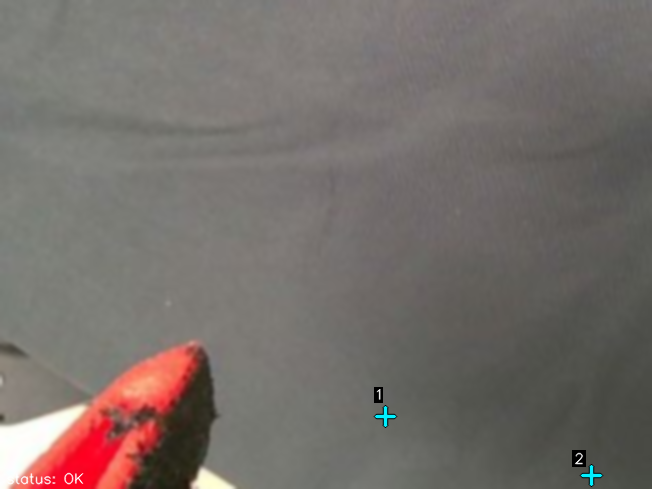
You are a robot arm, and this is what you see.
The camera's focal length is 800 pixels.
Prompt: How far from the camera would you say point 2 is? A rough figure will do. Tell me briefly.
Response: I'd say 212 mm.

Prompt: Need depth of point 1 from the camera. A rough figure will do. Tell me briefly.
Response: Around 216 mm.

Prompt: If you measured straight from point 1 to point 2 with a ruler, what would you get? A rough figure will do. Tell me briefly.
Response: Straight line: 58 mm.

